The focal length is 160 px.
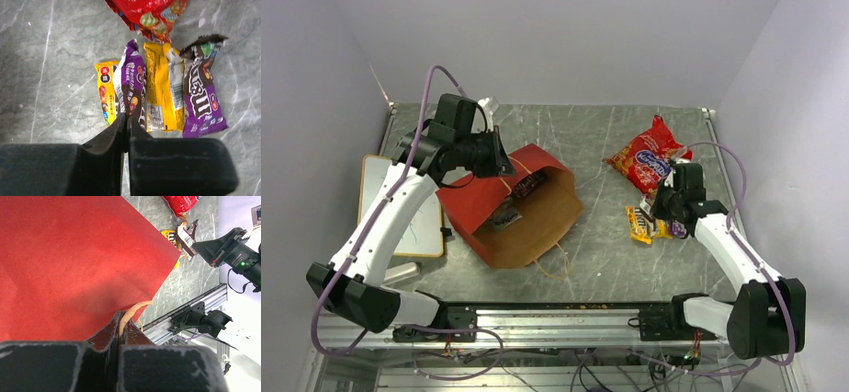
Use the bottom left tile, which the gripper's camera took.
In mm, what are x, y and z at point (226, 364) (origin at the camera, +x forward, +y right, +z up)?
(937, 570, -413)

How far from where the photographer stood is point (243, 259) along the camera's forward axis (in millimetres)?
374

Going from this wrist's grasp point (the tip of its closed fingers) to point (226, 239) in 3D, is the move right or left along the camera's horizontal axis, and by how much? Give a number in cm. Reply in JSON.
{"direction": "right", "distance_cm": 23.7}

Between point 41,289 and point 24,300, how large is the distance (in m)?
0.018

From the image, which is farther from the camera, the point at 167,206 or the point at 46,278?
the point at 167,206

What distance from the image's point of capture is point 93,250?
0.176 m

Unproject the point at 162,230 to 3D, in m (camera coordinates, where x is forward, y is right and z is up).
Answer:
(0.503, 0.104, 0.204)

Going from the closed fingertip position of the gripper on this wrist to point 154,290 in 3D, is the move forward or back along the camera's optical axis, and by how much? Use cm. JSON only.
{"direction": "forward", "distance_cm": 2.6}

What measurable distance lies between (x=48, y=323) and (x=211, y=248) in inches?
16.98

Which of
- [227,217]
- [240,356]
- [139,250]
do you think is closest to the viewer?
[139,250]

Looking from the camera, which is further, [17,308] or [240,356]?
[240,356]

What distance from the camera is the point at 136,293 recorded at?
17.2 centimetres

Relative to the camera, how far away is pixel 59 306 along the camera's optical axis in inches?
6.36

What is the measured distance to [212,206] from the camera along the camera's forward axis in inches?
24.13

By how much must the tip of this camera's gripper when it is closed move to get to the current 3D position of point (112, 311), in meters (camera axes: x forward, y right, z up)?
(0.016, -0.020, 0.002)

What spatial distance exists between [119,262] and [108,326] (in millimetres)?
93

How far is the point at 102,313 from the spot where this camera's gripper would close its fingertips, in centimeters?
3.4

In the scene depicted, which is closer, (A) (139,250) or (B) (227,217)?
(A) (139,250)

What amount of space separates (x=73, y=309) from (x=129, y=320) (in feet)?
0.239

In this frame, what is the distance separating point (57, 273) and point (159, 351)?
160mm

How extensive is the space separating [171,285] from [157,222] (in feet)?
0.700

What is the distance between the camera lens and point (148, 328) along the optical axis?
546 mm

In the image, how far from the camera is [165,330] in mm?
590

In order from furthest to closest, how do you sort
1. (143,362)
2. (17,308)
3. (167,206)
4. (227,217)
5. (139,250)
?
(227,217) → (167,206) → (139,250) → (17,308) → (143,362)

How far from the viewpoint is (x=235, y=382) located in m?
0.966

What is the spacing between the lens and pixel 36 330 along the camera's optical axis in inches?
5.94

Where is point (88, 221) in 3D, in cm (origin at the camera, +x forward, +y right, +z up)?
(18.2, -4.8, 8.4)
